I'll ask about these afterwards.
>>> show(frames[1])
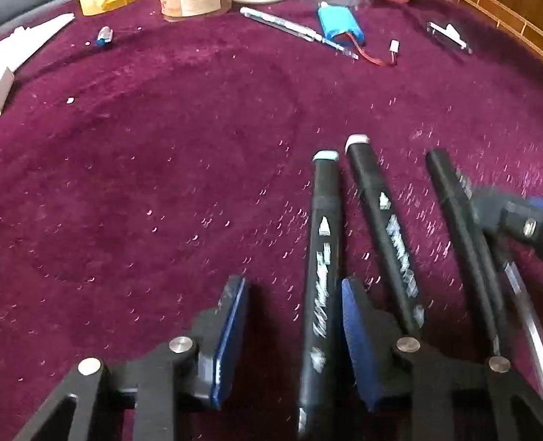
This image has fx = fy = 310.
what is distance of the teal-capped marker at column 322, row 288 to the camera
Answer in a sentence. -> From the viewpoint of this photo, the teal-capped marker at column 322, row 288 is 116 mm away.
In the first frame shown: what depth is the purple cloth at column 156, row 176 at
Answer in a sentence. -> Looking through the camera, the purple cloth at column 156, row 176 is about 166 mm away.
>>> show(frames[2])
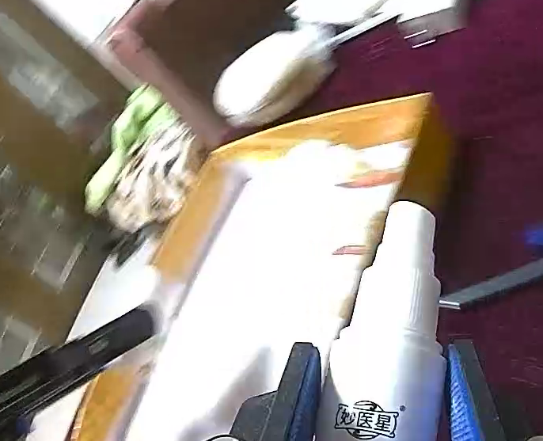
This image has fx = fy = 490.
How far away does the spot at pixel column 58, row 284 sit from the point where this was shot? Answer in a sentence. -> Along the camera's viewing axis, the spot at pixel column 58, row 284 is 3064 mm out.
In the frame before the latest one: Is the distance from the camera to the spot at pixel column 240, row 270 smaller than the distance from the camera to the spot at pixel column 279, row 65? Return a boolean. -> True
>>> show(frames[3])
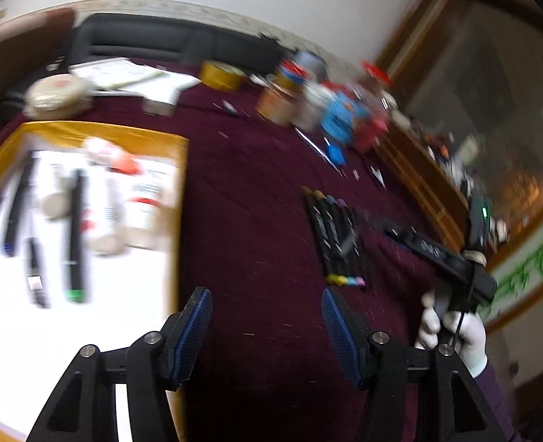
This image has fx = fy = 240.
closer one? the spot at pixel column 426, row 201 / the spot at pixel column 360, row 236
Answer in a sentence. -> Out of the spot at pixel column 426, row 201 and the spot at pixel column 360, row 236, closest to the camera is the spot at pixel column 360, row 236.
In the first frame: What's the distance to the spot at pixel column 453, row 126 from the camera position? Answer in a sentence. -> The spot at pixel column 453, row 126 is at a depth of 194 mm.
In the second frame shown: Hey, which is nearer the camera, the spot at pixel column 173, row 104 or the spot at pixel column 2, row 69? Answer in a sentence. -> Out of the spot at pixel column 173, row 104 and the spot at pixel column 2, row 69, closest to the camera is the spot at pixel column 173, row 104.
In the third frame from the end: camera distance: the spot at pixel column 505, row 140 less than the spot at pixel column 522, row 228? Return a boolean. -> False
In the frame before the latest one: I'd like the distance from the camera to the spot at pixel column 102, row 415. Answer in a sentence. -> The depth of the spot at pixel column 102, row 415 is 360 mm.
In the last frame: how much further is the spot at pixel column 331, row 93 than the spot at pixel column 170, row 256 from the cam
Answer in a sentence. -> The range offset of the spot at pixel column 331, row 93 beyond the spot at pixel column 170, row 256 is 360 mm.
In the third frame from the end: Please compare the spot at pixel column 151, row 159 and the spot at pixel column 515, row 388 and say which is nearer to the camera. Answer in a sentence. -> When the spot at pixel column 151, row 159 and the spot at pixel column 515, row 388 are compared by distance to the camera, the closer is the spot at pixel column 515, row 388.
